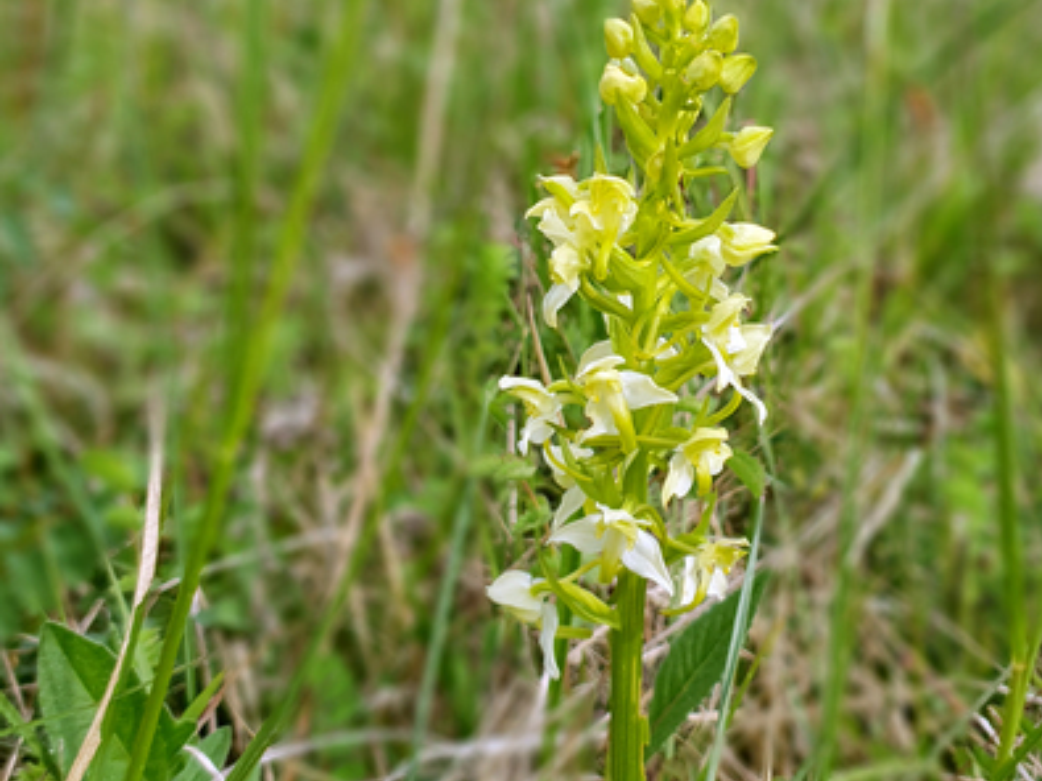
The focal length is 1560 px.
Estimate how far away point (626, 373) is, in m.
0.28
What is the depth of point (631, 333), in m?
0.30
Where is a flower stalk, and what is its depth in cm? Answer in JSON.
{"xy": [639, 370], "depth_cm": 29.7}
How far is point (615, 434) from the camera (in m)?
0.29
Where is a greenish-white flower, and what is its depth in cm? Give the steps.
Location: (581, 230)
Edge pixels: (547, 323), (605, 172)
Span in pixels = √((605 - 547)² + (323 - 172)²) = 162 px
Actual span ≈ 3.0 cm
Depth = focal length · actual span / span in pixels = 1560 · 3.0 / 162 = 28.9 cm
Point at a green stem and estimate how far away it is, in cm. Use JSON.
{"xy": [623, 726], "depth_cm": 30.0}
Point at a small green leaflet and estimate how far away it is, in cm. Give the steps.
Location: (697, 663)
Edge pixels: (652, 753), (758, 573)
Span in pixels = √((758 - 652)² + (753 - 573)²) = 209 px
Actual span ≈ 4.3 cm
Depth = focal length · actual span / span in pixels = 1560 · 4.3 / 209 = 32.1 cm
